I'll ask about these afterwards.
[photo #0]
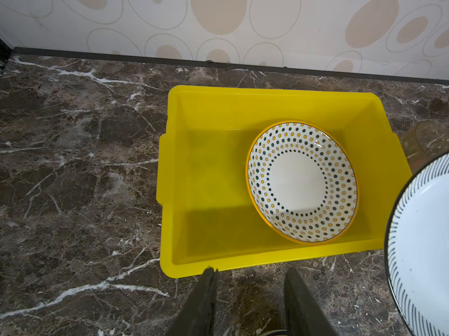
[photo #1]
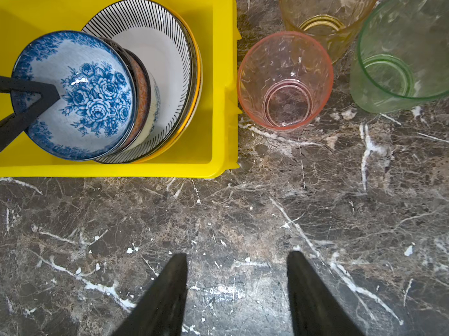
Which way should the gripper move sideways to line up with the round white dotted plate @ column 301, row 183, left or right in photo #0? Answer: right
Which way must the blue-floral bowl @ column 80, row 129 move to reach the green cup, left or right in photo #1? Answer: right
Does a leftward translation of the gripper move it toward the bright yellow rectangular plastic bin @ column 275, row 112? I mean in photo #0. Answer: No.
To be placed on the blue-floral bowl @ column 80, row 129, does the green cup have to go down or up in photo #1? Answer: down
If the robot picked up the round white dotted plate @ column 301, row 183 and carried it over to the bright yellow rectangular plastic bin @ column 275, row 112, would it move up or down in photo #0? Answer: up
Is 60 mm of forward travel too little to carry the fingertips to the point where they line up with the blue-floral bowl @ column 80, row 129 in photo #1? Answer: Yes.
